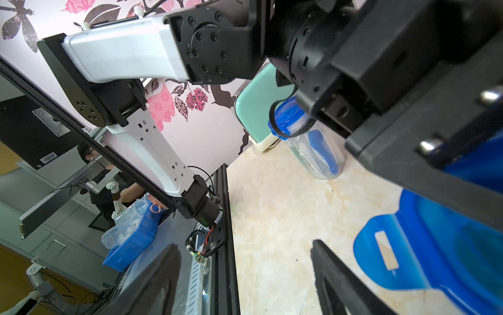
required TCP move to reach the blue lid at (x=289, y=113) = right 0.07 meters, up 0.01 meters, forward 0.22 meters
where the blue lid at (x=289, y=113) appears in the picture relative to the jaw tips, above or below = above
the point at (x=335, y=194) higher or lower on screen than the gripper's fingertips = higher
